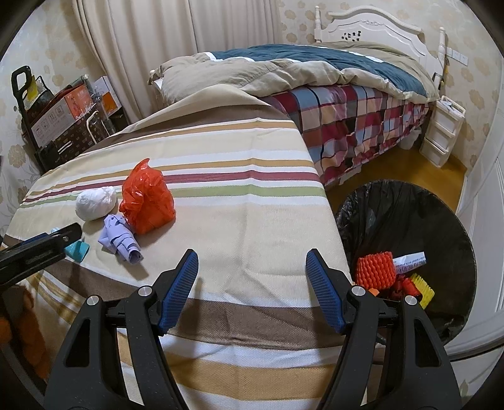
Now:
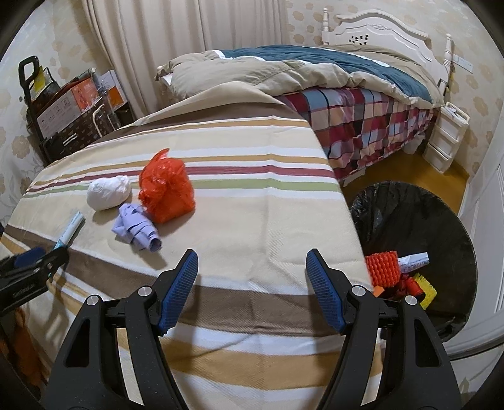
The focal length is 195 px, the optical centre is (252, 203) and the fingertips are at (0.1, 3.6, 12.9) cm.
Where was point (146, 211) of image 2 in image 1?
[127, 222]
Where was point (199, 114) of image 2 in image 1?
[185, 119]
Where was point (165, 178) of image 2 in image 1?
[142, 191]
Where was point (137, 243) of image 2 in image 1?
[120, 254]
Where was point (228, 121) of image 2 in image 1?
[212, 126]
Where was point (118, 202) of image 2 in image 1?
[104, 213]
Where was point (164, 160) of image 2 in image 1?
[143, 171]
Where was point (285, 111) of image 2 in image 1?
[270, 112]
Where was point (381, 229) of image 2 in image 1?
[375, 230]
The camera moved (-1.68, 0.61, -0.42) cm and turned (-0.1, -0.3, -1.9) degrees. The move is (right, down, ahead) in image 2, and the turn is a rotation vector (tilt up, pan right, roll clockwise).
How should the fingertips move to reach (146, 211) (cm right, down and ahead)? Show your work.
In image 1: (127, 222)
Lens distortion: too large to triangulate
Estimated depth ≈ 14.5 cm
Right of the camera ≈ -8.9 cm
Down from the camera ≈ 0.6 cm
Offset = (right, down, depth) − fingertips = (-8.9, 0.6, 14.5) − (0.1, 3.6, 12.9) = (-9.0, -3.0, 1.6) cm
Between the fingers? no
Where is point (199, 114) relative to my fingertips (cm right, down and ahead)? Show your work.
In image 1: (185, 119)
Lens distortion: too large to triangulate
Estimated depth ≈ 29.6 cm
Right of the camera ≈ -9.1 cm
Down from the camera ≈ -15.2 cm
Offset = (right, down, depth) − fingertips = (-9.1, -15.2, 29.6) − (0.1, 3.6, 12.9) = (-9.2, -18.8, 16.7) cm
Between the fingers? no
